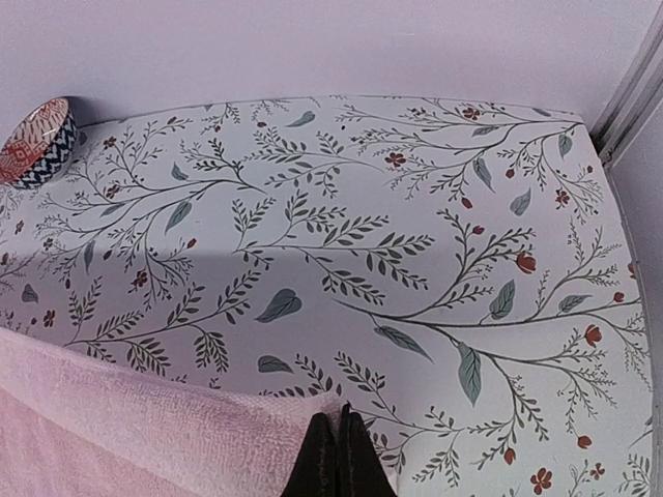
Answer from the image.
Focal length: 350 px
[INFO] true distance point (377, 299) to point (489, 279): 3.1 inches
[INFO] point (558, 422) distance from viewpoint: 6.9 inches
[INFO] depth of point (377, 299): 8.8 inches
[INFO] viewer distance to point (489, 279): 8.8 inches
[INFO] range delta point (170, 94) minus point (434, 342): 4.0 inches
